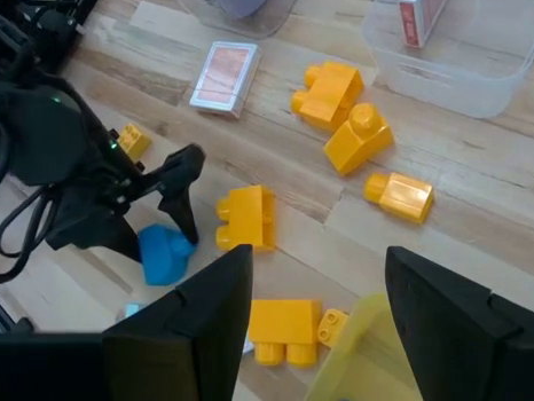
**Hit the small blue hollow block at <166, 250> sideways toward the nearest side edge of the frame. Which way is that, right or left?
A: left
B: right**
A: left

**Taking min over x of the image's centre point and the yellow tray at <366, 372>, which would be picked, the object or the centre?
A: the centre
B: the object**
A: the centre

